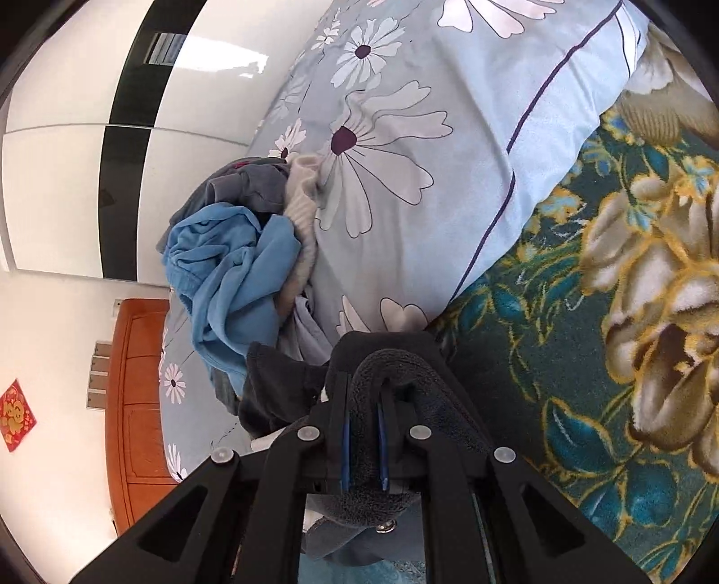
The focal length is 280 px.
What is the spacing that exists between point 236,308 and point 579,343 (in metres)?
0.265

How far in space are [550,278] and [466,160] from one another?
84mm

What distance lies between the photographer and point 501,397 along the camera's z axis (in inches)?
6.09

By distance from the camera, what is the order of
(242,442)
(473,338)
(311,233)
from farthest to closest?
(242,442), (311,233), (473,338)

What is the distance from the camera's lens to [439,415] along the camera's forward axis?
12.4cm

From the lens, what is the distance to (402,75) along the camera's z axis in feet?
0.521

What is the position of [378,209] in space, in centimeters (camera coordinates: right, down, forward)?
(1.3, -7.0, 18.5)

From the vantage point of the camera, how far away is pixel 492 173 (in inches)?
4.86

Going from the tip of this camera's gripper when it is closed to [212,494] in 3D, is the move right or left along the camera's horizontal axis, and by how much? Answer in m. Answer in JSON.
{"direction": "left", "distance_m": 0.038}

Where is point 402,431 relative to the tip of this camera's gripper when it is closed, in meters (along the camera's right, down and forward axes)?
(0.013, 0.003, -0.047)

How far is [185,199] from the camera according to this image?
3.833ft

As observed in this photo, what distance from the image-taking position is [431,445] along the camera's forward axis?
0.072m

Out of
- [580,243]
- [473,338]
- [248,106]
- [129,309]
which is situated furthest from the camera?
[129,309]

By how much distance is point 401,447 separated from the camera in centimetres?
7.6

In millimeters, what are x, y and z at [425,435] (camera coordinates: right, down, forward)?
(20, 39, 77)

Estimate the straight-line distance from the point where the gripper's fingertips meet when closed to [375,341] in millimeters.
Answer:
35

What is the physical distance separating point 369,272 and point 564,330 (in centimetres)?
13.6

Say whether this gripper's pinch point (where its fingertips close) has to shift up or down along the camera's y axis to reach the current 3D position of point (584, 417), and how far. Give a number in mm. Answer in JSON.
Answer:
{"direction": "down", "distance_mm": 23}

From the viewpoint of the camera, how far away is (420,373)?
0.428ft

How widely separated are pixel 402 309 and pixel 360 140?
0.484ft

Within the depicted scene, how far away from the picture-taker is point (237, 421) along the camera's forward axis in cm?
56.8

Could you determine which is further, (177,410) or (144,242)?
(144,242)

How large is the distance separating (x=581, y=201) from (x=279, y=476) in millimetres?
193

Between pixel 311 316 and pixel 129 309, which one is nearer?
pixel 311 316

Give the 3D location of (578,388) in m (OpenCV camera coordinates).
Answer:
(0.121, 0.044, 0.113)

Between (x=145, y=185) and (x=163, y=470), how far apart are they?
4.453 feet

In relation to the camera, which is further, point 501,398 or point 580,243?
point 501,398
